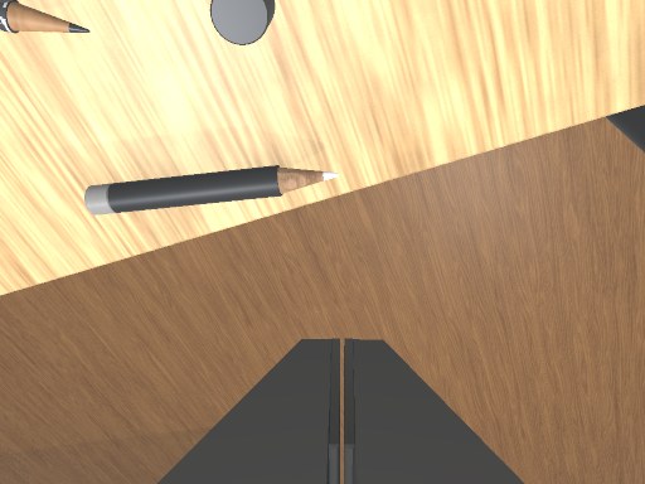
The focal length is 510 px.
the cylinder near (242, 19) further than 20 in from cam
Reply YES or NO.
NO

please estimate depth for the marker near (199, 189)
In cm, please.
28.8 cm

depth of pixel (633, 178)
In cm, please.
128.1 cm

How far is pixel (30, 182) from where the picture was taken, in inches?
12.2 in

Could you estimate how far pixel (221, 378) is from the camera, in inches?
70.1 in

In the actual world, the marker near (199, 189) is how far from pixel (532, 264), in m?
1.336 m

